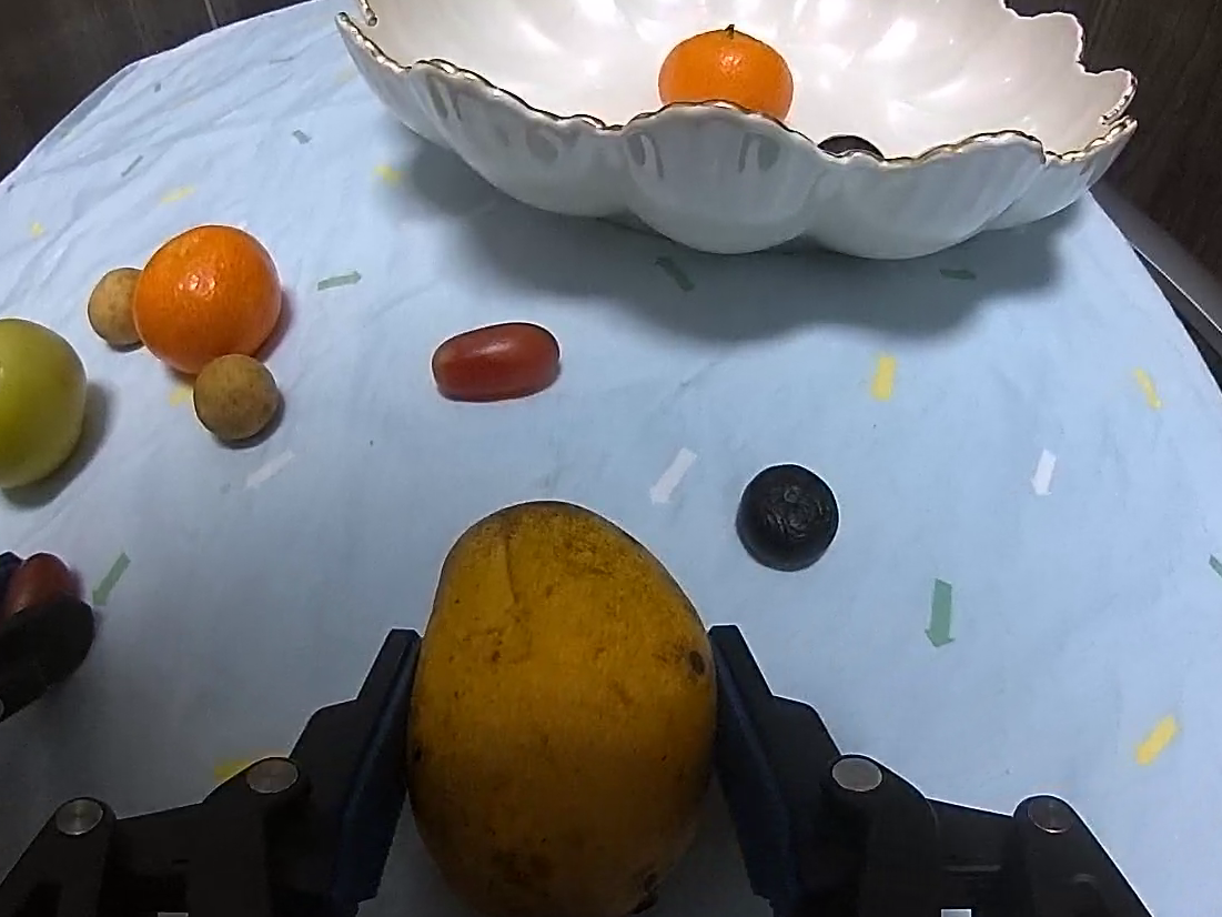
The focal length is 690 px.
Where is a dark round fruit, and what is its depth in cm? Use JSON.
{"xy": [788, 520], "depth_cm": 13.1}
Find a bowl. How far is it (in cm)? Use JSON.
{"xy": [517, 53], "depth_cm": 26.0}
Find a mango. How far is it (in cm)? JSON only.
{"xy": [566, 689], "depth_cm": 9.0}
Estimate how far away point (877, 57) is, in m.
0.254
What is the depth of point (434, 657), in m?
0.101
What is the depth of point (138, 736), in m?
0.119
